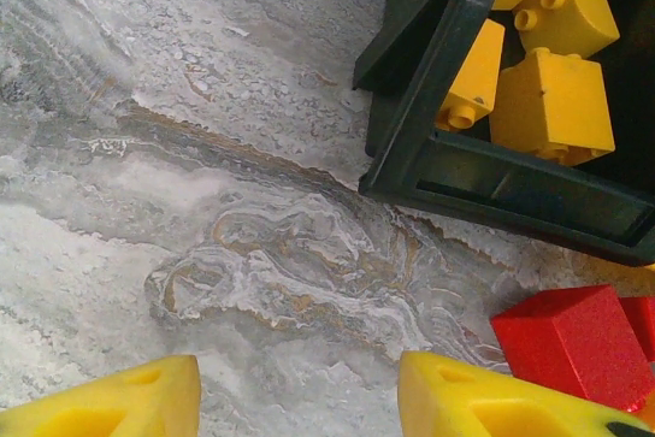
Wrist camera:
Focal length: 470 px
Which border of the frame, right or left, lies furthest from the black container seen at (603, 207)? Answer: left
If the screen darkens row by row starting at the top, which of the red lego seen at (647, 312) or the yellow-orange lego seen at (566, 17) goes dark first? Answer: the yellow-orange lego
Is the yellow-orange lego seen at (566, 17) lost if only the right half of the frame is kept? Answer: no
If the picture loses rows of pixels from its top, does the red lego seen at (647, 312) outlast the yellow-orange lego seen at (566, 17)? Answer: yes
